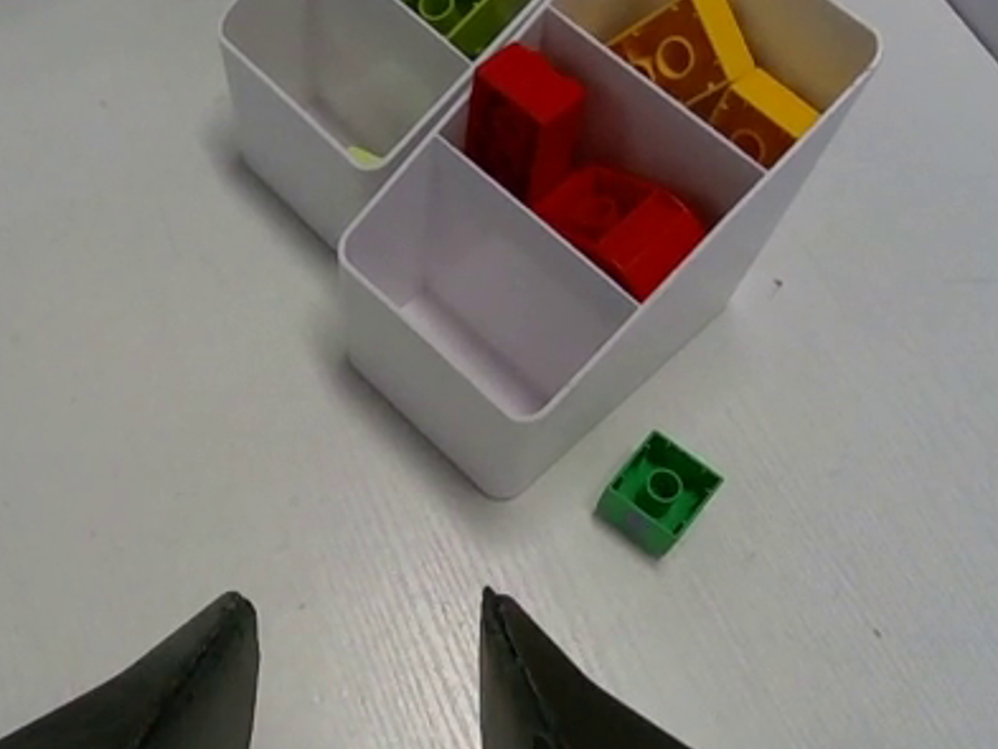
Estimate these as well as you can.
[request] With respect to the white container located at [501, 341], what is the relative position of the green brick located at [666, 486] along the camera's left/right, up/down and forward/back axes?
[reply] 6.0 cm right, 5.7 cm down and 1.8 cm back
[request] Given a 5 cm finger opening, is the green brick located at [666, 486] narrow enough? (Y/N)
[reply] Y
